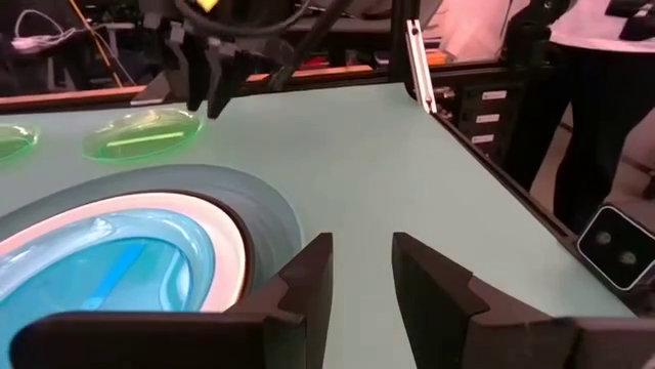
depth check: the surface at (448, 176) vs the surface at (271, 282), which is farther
The surface at (448, 176).
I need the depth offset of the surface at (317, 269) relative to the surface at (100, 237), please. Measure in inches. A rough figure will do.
-7 inches.
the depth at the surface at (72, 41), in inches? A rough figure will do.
64 inches.
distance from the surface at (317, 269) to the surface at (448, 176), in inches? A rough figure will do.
12 inches.
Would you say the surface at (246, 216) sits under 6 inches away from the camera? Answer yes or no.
No.
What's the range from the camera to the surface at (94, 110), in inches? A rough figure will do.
21 inches.
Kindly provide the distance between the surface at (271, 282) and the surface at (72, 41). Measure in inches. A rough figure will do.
85 inches.
